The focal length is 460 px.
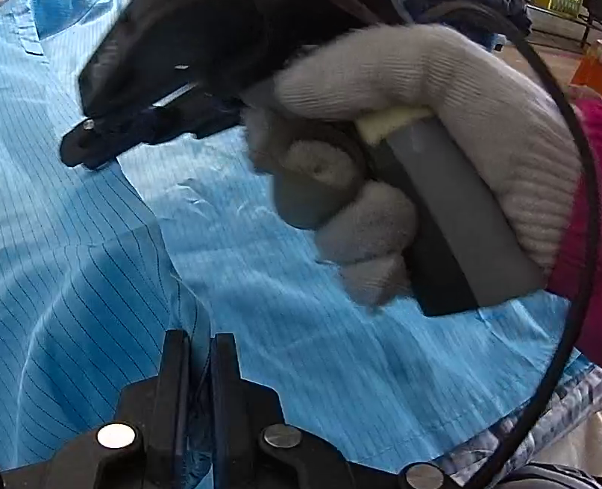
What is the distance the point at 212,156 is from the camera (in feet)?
1.132

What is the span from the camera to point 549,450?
24.3cm

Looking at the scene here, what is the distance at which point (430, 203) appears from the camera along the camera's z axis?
13.7 cm

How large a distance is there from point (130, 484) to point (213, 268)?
22.0 cm

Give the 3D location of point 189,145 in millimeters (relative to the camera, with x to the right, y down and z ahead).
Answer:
(-87, -79, 353)

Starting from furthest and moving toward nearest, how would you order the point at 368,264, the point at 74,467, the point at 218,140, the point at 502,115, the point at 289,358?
1. the point at 218,140
2. the point at 289,358
3. the point at 368,264
4. the point at 502,115
5. the point at 74,467

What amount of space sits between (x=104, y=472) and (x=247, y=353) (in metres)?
0.188

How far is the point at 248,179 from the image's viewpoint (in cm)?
33.3

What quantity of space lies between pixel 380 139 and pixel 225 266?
6.64 inches

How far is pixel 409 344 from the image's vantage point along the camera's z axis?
0.876ft

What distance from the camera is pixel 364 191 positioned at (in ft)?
0.479

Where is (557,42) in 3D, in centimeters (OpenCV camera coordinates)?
(164.7, -117.7, 232.8)

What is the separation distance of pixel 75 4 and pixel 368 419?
61.3cm

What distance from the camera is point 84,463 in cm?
6.2

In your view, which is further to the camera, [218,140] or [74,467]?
[218,140]

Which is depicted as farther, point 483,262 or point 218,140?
point 218,140

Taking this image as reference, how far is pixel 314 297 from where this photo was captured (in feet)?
0.925
